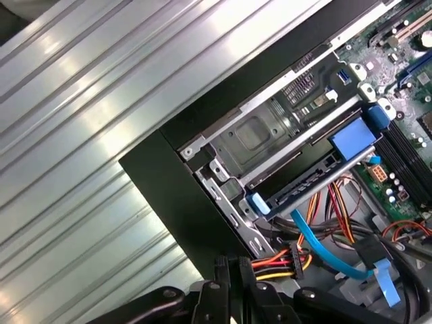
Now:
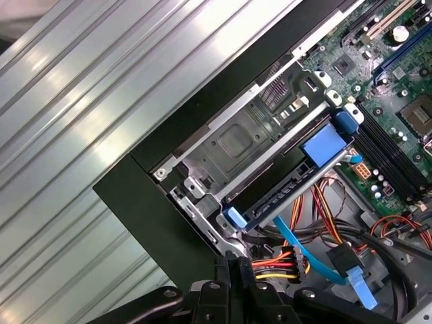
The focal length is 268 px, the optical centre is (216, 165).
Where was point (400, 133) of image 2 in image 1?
[420, 139]
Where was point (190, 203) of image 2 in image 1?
[215, 185]
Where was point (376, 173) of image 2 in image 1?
[392, 176]
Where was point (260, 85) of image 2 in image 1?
[295, 72]
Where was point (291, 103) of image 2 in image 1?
[315, 99]
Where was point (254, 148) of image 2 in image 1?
[270, 142]
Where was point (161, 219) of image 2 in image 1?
[185, 198]
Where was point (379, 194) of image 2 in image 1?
[393, 198]
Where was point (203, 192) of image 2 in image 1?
[228, 176]
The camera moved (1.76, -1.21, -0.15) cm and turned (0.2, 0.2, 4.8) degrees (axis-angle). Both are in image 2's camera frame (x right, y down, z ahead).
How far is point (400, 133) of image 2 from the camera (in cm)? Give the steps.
Same point in image 1: (420, 139)
Lens distortion: small
Without the rotation = (420, 139) rotated by (-0.2, -0.2, -4.8) degrees = (416, 123)
Shift in x = 416 − 400 = 16 px
Pixels from centre = 416 − 216 = 200 px
Depth = (focal length × move right − pixels from centre × move ahead) ÷ shift = (268 × 1.76 − 200 × (-0.15)) ÷ 16 = (471.68 − (-30)) ÷ 16 = 501.68 ÷ 16 = 31.4 cm
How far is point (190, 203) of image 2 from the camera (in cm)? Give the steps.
Same point in image 1: (215, 185)
Lens distortion: small
Without the rotation = (215, 185) rotated by (-0.2, -0.2, -4.8) degrees = (216, 186)
Shift in x = 216 − 190 = 26 px
Pixels from centre = 216 − 216 = 0 px
Depth = (focal length × move right − pixels from centre × move ahead) ÷ shift = (268 × 1.76 − 0 × (-0.15)) ÷ 26 = (471.68 − 0) ÷ 26 = 471.68 ÷ 26 = 18.1 cm
